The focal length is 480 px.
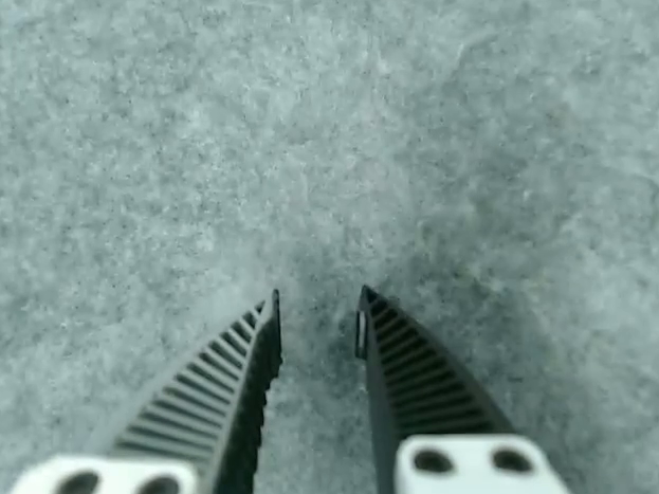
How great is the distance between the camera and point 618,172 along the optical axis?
0.15m

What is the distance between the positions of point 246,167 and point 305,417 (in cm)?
7.4

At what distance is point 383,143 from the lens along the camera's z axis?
0.15 metres

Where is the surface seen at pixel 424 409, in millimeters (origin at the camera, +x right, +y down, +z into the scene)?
(17, 29, 86)

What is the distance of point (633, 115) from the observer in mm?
150

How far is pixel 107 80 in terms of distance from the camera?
0.15m

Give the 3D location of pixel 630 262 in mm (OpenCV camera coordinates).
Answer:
(87, 5, 141)

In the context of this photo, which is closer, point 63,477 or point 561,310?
point 63,477

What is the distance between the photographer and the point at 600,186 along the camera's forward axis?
147 millimetres

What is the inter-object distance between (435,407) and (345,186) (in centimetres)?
7.8

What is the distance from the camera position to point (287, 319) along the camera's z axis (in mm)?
136

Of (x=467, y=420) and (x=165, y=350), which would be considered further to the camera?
(x=165, y=350)

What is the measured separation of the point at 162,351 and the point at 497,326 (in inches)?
3.70

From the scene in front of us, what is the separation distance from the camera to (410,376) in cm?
9.5

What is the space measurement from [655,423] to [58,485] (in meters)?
0.15

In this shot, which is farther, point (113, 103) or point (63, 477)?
point (113, 103)

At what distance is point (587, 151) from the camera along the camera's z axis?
0.15m

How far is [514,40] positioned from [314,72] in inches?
2.61

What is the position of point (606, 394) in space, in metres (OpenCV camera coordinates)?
(0.077, 0.041, 0.136)

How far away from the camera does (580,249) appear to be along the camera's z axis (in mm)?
143

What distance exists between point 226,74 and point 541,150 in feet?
0.33
